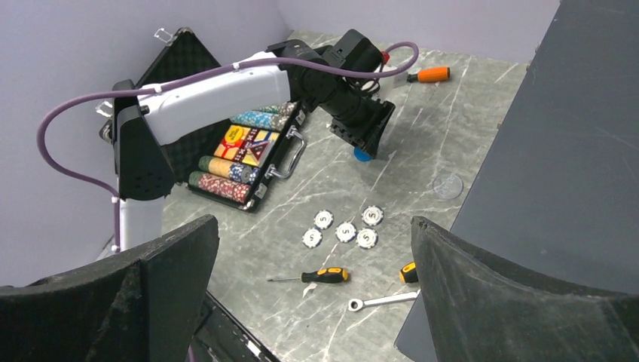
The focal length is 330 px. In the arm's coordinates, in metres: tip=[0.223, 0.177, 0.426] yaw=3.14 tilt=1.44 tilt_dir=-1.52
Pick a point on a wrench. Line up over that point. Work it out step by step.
Wrench: pixel (358, 305)
Going straight down, the gripper lands at: (428, 332)
Error right in the picture ~ -0.103 m
Error up in the picture ~ 0.046 m
Picture right, in the arm's axes = (cos(yaw), sin(yaw)) = (cos(3.14), sin(3.14)) = (-1.000, 0.002)
Picture up, in the arm's axes = (-sin(yaw), cos(yaw)) = (-0.002, -1.000)
Move = error right * picture right + error up * picture up = -0.103 * (-1.000, 0.002) + 0.046 * (-0.002, -1.000) = (0.103, -0.046) m
Target = tip + move = (0.223, 0.177) + (0.103, -0.046) = (0.326, 0.131) m
Distance to move = sqrt(0.103**2 + (-0.046)**2) = 0.113 m
Lined up already (within 0.02 m)? 0.113 >= 0.02, so no
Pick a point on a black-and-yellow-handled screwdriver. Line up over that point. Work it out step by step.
Black-and-yellow-handled screwdriver: pixel (331, 275)
Going straight down, the gripper lands at: (428, 332)
Error right in the picture ~ -0.140 m
Error up in the picture ~ 0.092 m
Picture right, in the arm's axes = (cos(yaw), sin(yaw)) = (cos(3.14), sin(3.14)) = (-1.000, 0.002)
Picture up, in the arm's axes = (-sin(yaw), cos(yaw)) = (-0.002, -1.000)
Move = error right * picture right + error up * picture up = -0.140 * (-1.000, 0.002) + 0.092 * (-0.002, -1.000) = (0.140, -0.092) m
Target = tip + move = (0.223, 0.177) + (0.140, -0.092) = (0.363, 0.085) m
Distance to move = sqrt(0.140**2 + (-0.092)**2) = 0.168 m
Lined up already (within 0.02 m)? 0.168 >= 0.02, so no
